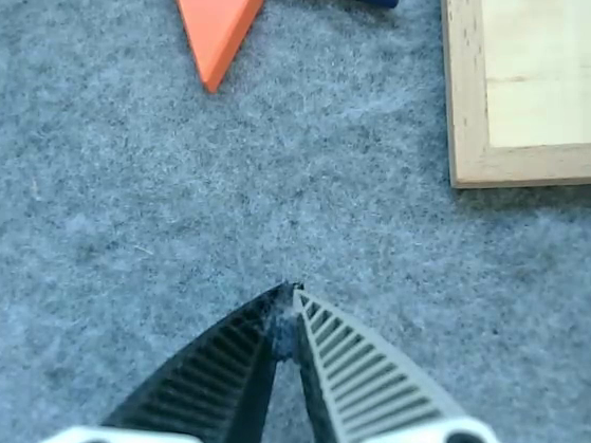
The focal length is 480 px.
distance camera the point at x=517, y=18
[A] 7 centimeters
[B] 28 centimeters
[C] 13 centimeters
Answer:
[C] 13 centimeters
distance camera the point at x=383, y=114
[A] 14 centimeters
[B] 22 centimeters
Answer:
[A] 14 centimeters
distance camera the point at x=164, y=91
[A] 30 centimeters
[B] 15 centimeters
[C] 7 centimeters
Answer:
[B] 15 centimeters
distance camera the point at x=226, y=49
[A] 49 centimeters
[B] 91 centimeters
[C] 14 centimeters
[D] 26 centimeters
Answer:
[C] 14 centimeters
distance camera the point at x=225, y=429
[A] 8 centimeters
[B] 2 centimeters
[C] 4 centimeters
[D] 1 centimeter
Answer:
[A] 8 centimeters
